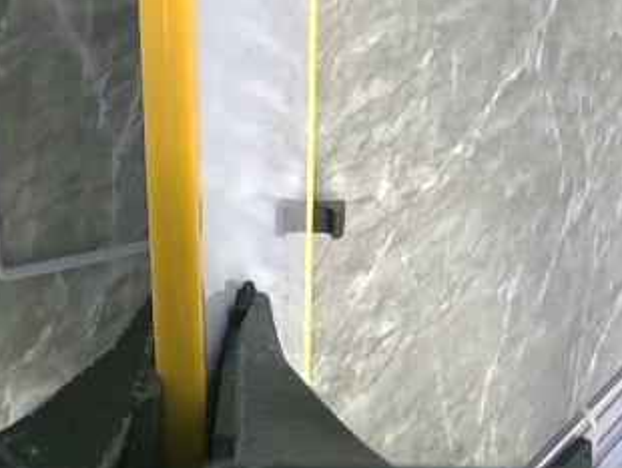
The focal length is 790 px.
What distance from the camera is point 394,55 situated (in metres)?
0.431

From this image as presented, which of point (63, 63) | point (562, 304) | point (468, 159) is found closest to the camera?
point (63, 63)

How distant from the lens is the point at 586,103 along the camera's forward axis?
1.950 ft

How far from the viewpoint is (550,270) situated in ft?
1.997

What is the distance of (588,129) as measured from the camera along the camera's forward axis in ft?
1.986

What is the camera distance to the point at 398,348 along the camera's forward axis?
0.490 meters

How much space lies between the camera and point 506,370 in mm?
593

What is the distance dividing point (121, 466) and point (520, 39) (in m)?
0.493

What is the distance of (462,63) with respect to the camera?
0.476m

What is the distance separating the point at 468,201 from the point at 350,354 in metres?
0.130

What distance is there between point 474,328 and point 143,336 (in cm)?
45.9

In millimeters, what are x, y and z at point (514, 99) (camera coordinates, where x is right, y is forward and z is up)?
(132, 525, 88)

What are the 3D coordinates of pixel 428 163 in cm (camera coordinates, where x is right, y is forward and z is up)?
(6.8, 47.2, 4.2)

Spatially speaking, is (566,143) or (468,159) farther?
(566,143)

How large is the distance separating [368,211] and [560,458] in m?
0.369

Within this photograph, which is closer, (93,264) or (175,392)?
(175,392)

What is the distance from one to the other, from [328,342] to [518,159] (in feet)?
0.650

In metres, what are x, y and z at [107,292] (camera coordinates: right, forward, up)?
(-0.087, 0.331, -0.025)

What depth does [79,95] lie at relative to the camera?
302 mm

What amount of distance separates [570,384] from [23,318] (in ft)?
1.657

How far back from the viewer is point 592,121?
60.8cm

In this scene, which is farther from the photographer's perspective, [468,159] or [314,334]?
[468,159]

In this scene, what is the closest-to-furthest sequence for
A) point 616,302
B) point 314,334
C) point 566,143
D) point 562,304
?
1. point 314,334
2. point 566,143
3. point 562,304
4. point 616,302
